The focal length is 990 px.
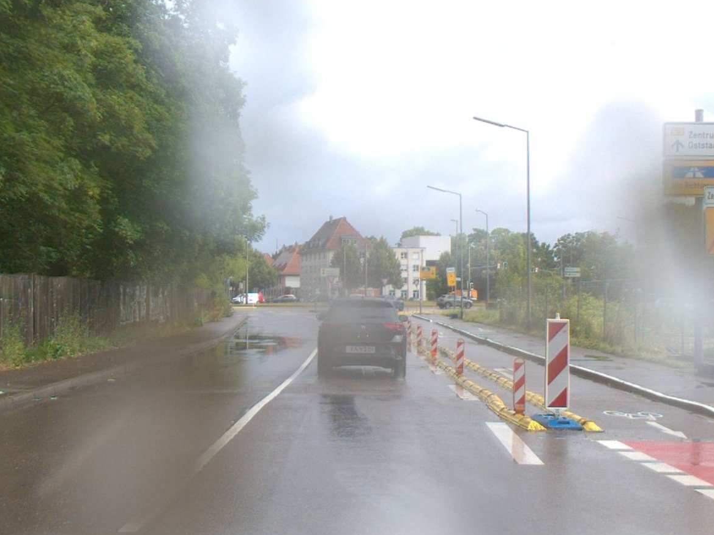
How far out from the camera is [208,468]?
900 centimetres

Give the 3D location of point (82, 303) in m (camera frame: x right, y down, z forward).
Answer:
(-7.88, 0.99, 28.24)

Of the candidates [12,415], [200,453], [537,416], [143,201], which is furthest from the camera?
[143,201]

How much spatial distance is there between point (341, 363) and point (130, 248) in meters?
11.0

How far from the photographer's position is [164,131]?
27460 mm

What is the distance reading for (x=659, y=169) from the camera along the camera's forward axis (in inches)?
810

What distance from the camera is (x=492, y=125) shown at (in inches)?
1669

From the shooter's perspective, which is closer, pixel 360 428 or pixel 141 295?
pixel 360 428

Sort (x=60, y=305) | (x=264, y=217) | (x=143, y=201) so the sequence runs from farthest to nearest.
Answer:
(x=264, y=217) → (x=143, y=201) → (x=60, y=305)

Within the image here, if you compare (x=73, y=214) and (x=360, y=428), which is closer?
(x=360, y=428)

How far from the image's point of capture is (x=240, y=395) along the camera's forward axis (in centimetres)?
1640

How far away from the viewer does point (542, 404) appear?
14481 millimetres

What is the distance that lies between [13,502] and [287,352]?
11.0m

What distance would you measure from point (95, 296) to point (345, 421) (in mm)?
13678

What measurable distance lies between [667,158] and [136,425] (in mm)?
13018

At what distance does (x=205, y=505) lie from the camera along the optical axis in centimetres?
726

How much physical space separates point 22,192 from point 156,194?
1133cm

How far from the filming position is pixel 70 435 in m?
11.3

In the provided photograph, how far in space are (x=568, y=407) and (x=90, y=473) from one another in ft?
26.3

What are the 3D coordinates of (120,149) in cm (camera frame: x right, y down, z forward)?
(-532, -253, 2215)

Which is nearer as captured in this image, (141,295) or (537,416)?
(537,416)

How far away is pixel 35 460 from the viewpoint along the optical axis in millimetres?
9486

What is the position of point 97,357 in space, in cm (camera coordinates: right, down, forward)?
(-668, 222, 2524)
